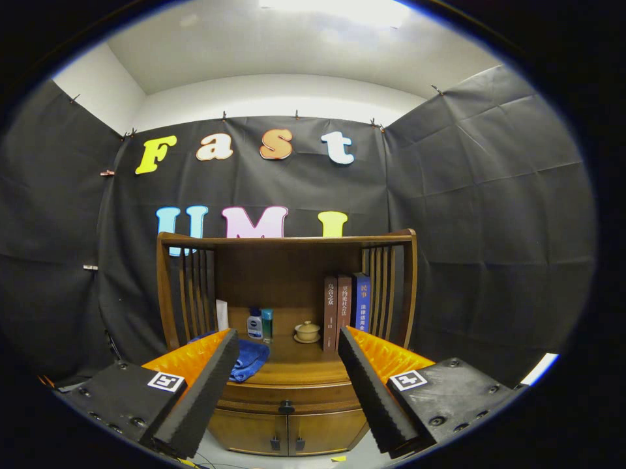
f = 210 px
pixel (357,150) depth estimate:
131.4 cm.
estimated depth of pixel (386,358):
9.2 cm.
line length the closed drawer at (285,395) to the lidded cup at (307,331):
27.9 cm.
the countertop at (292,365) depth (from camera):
46.0 cm.
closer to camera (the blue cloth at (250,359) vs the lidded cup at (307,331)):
The blue cloth.
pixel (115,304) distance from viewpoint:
80.8 cm.
